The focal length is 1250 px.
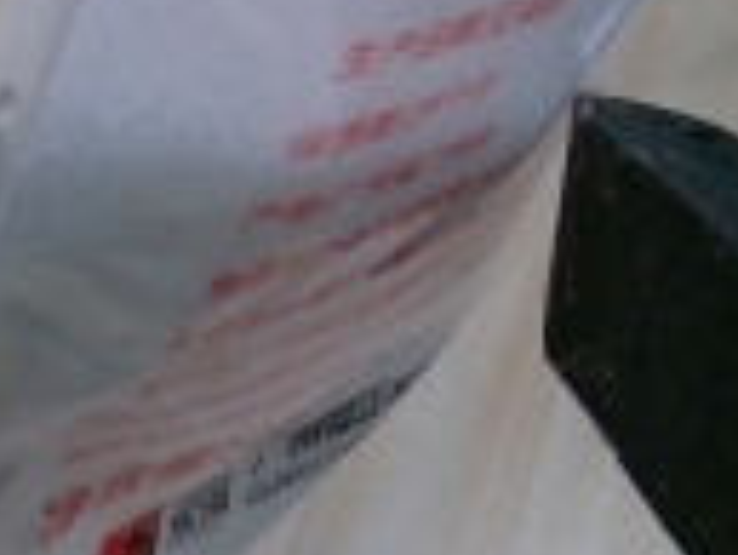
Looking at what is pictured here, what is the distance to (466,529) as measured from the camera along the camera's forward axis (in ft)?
0.761

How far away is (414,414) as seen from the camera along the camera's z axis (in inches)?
9.54

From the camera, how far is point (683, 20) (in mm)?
342

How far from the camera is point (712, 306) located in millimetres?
95

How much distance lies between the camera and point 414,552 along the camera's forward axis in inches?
8.88

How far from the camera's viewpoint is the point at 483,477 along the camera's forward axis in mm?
239

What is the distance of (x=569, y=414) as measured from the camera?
25.5 centimetres

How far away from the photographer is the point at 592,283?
0.115 metres

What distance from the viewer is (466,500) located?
23.5 centimetres
